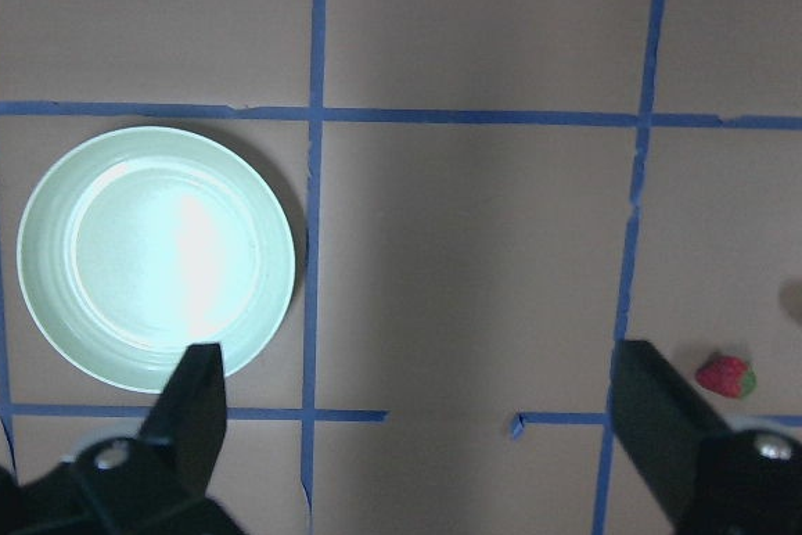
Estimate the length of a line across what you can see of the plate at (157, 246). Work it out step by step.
Actual span ≈ 19.7 cm
Edge pixels: (21, 289), (286, 225)
Span in the image = √((286 - 21)² + (289 - 225)²) = 273 px
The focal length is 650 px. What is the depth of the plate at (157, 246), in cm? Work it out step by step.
Depth = focal length × actual span / span in the image = 650 × 19.7 / 273 = 46.9 cm
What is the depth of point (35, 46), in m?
0.438
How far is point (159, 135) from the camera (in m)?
0.454
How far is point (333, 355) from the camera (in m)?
0.518
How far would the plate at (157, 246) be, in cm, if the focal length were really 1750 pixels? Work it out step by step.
Depth = focal length × actual span / span in the image = 1750 × 19.7 / 273 = 126.3 cm
